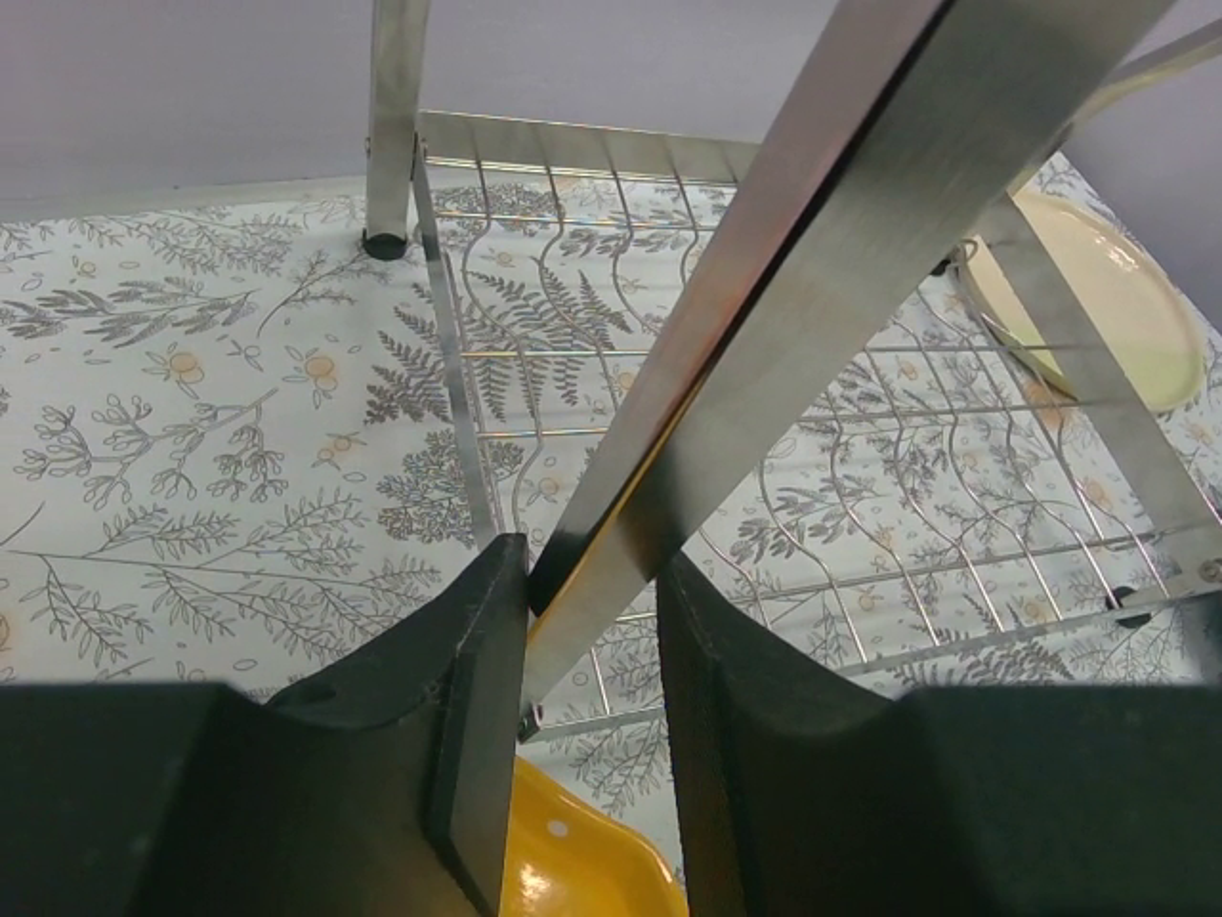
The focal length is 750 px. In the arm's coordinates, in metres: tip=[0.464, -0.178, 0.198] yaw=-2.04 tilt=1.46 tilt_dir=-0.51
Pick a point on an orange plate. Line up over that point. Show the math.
Orange plate: pixel (575, 864)
Spot straight below the gripper: (457, 747)
Error right in the image ≈ 0.029 m
Error up in the image ≈ -0.045 m
Image right, in the arm's axes = (cos(yaw), sin(yaw)) = (cos(-2.04), sin(-2.04)) = (-0.452, -0.892)
Image up, in the arm's axes = (-sin(yaw), cos(yaw)) = (0.892, -0.452)
Move = error right * image right + error up * image up = 0.029 * (-0.452, -0.892) + (-0.045) * (0.892, -0.452) = (-0.053, -0.006) m
Target = tip + move = (0.464, -0.178) + (-0.053, -0.006) = (0.411, -0.184) m
Distance to move = sqrt((-0.053)^2 + (-0.006)^2) = 0.053 m
Lined up before the move (within 0.02 m)? 0.053 >= 0.02, so no
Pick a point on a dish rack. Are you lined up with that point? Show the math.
Dish rack: pixel (948, 505)
Spot straight below the gripper: (457, 747)
Error right in the image ≈ 0.262 m
Error up in the image ≈ 0.149 m
Image right, in the arm's axes = (cos(yaw), sin(yaw)) = (cos(-2.04), sin(-2.04)) = (-0.452, -0.892)
Image up, in the arm's axes = (-sin(yaw), cos(yaw)) = (0.892, -0.452)
Move = error right * image right + error up * image up = 0.262 * (-0.452, -0.892) + 0.149 * (0.892, -0.452) = (0.014, -0.301) m
Target = tip + move = (0.464, -0.178) + (0.014, -0.301) = (0.478, -0.479) m
Distance to move = sqrt(0.014^2 + (-0.301)^2) = 0.301 m
Lined up (within 0.02 m)? 0.301 >= 0.02, so no
